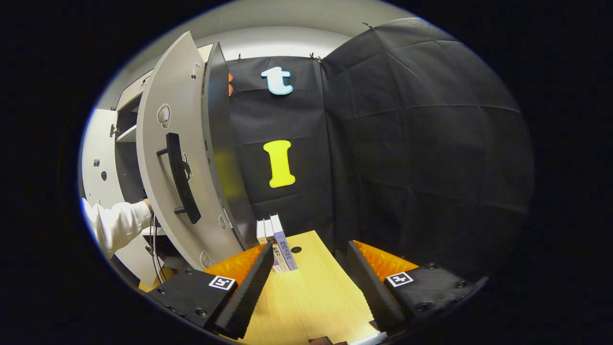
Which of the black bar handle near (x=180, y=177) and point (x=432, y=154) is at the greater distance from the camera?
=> Point (x=432, y=154)
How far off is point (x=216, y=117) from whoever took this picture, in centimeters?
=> 40.0 centimeters
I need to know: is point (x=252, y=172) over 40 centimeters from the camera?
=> Yep
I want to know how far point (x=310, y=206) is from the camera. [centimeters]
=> 107.9 centimeters
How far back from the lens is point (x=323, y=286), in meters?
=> 0.462 meters
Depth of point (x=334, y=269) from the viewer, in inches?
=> 21.9 inches
